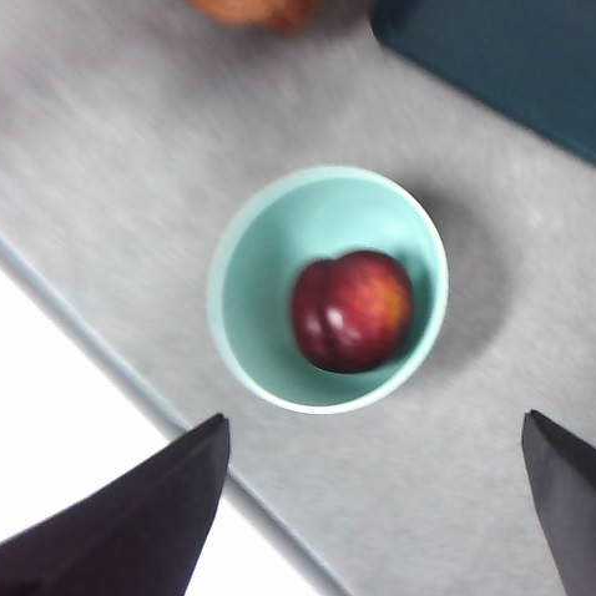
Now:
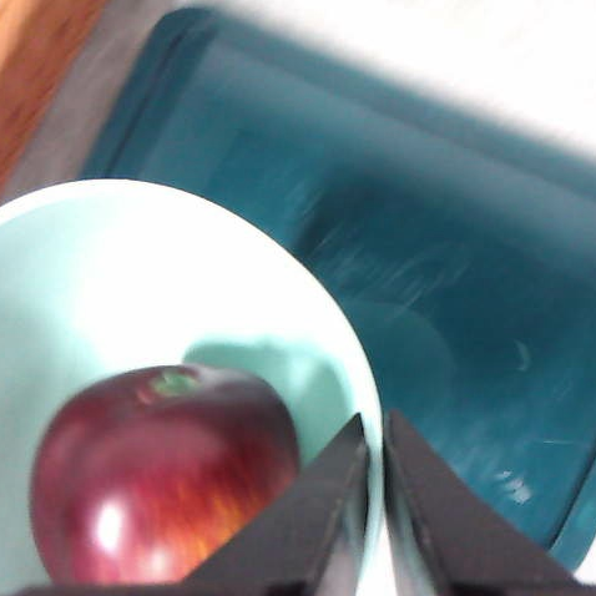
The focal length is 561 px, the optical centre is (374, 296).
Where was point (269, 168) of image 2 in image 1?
out of view
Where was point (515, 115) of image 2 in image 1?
out of view
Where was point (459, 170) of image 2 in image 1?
out of view
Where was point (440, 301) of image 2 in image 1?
out of view
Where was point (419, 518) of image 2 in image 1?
on the gripper
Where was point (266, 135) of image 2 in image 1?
out of view
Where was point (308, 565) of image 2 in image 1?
on the gripper
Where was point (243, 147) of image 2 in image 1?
out of view
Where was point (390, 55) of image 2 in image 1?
out of view
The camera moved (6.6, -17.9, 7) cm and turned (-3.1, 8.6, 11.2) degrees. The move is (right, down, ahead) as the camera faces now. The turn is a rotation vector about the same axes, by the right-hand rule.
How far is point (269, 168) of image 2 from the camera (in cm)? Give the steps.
Same point in image 1: out of view, so can't triangulate
Estimated depth ≈ 25.4 cm
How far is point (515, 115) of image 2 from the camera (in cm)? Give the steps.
Same point in image 1: out of view, so can't triangulate
Estimated depth ≈ 23.8 cm
